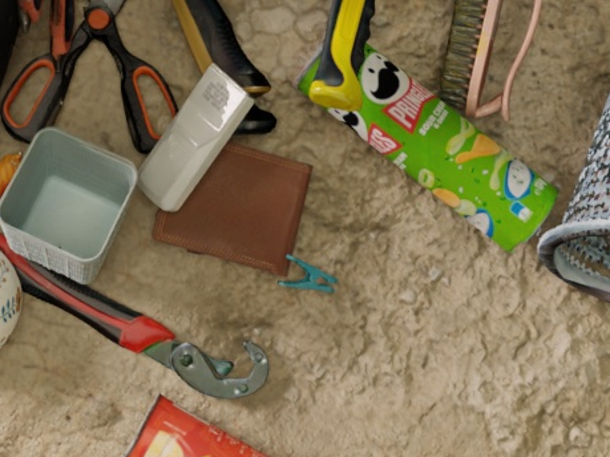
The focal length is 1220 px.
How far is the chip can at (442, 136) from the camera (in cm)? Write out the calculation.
Edges: (359, 69), (548, 214)
Real size across the view ≈ 20.3 cm
Size in pixels = √((548 - 359)² + (214 - 69)²) = 238 px
Distance = focal length · real size / size in pixels = 1220 · 20.3 / 238 = 104.1 cm
